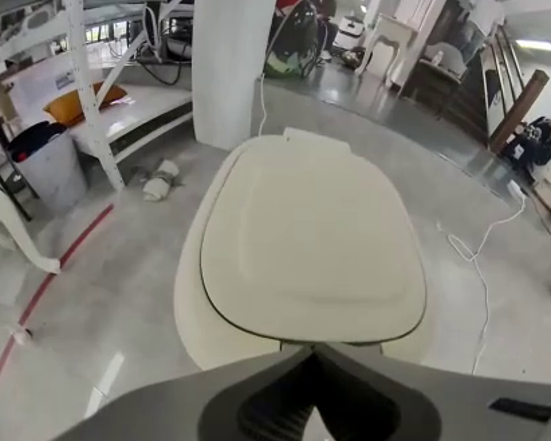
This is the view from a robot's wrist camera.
For the spot at (x=170, y=165) and the spot at (x=145, y=233), which is farther from the camera? Answer: The spot at (x=170, y=165)
Along the viewing direction, how far away is the spot at (x=408, y=142) in centimetres? Answer: 72.1cm
The spot at (x=146, y=290) — depth in centimetres? Answer: 46.4cm
Which has more distance from the camera: the spot at (x=168, y=278) or the spot at (x=134, y=130)? Answer: The spot at (x=134, y=130)
